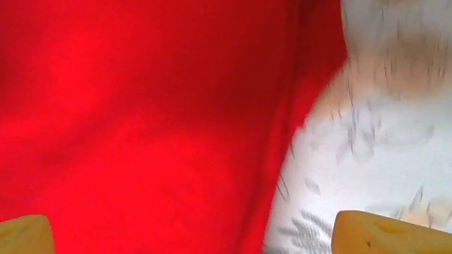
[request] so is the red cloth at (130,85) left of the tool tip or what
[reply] yes
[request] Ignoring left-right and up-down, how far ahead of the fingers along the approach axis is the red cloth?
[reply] 10.3 cm
